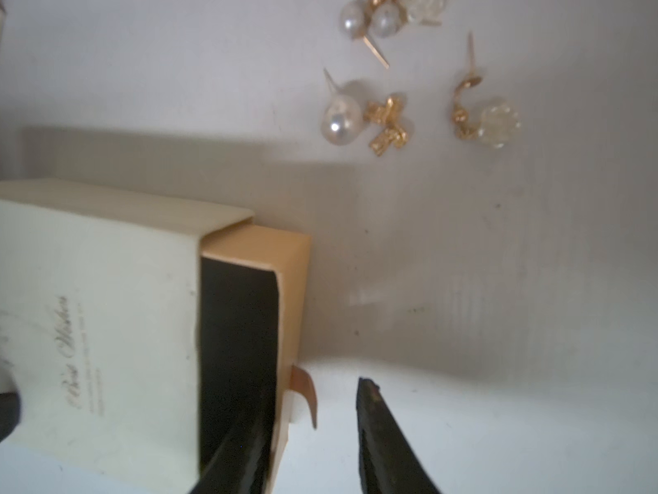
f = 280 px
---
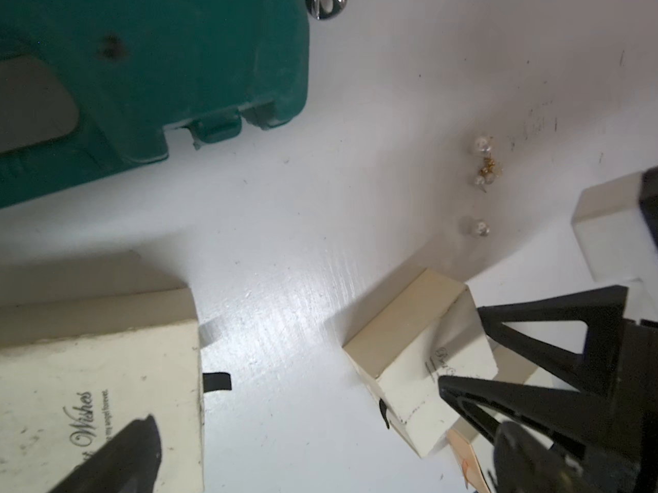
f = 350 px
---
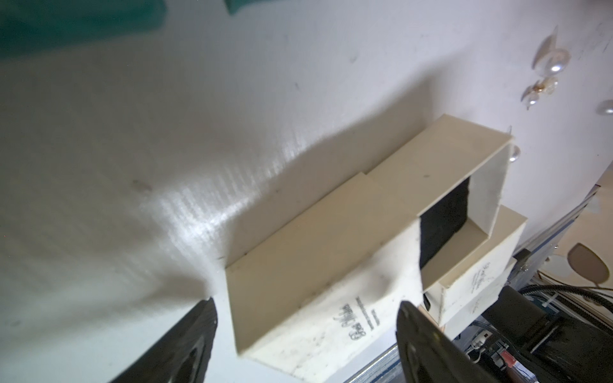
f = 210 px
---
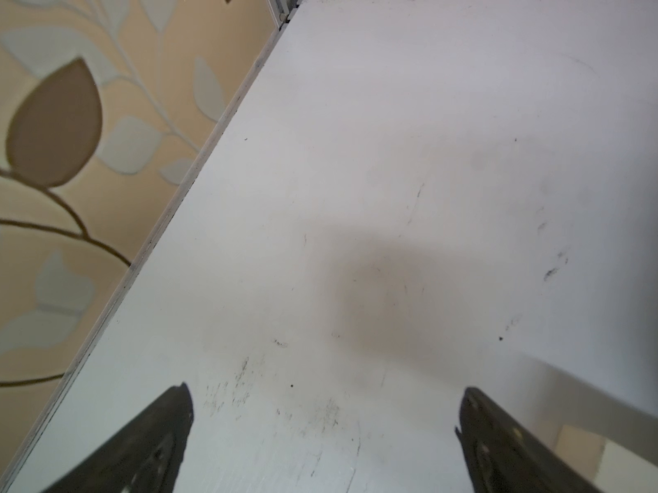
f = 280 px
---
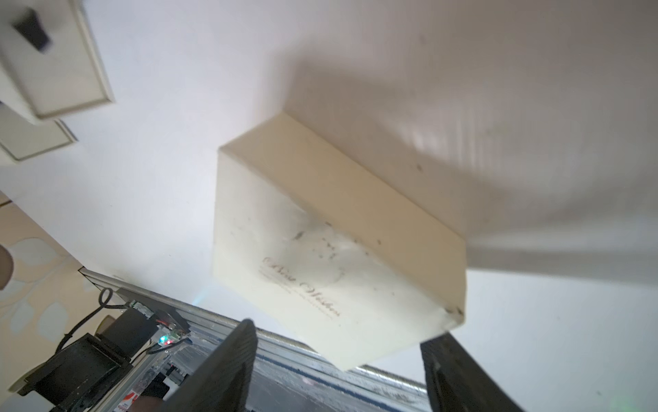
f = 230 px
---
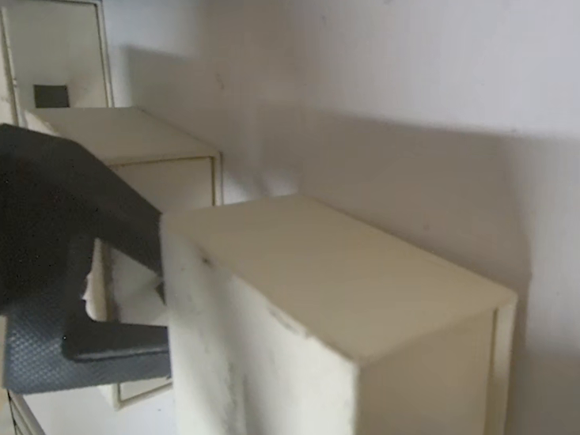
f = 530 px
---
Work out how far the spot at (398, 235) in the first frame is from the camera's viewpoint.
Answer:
Around 3.9 inches.
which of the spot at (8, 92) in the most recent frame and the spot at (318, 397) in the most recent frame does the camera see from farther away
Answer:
The spot at (8, 92) in the most recent frame.
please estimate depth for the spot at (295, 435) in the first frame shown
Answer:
Around 4.9 inches.
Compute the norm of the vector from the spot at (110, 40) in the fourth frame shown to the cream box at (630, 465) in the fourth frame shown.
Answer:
Around 17.3 inches.
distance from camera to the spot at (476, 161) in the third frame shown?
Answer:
Around 3.5 inches.
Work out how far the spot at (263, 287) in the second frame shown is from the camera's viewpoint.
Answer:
Around 7.3 inches.
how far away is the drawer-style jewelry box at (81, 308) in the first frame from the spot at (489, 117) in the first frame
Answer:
Around 5.4 inches.
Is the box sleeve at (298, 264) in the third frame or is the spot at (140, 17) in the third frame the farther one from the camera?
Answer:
The box sleeve at (298, 264) in the third frame.
